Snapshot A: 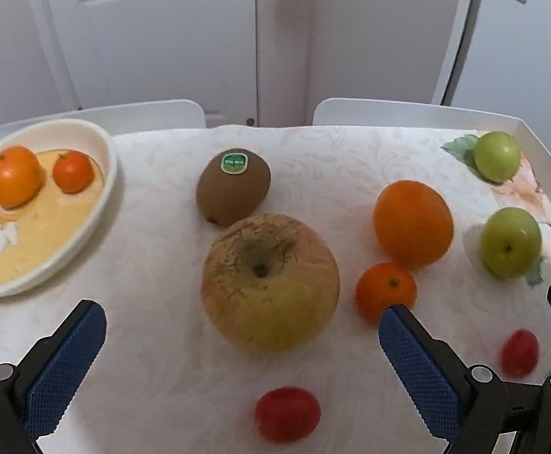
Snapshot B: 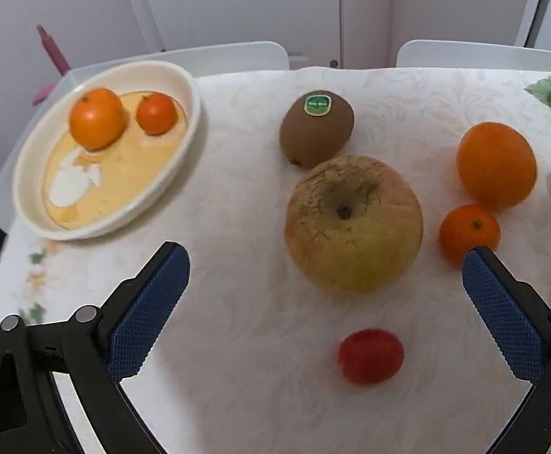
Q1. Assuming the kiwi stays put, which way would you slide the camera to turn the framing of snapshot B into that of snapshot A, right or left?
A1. Right

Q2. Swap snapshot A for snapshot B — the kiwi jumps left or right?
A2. Right

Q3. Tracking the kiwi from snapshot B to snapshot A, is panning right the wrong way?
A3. Yes

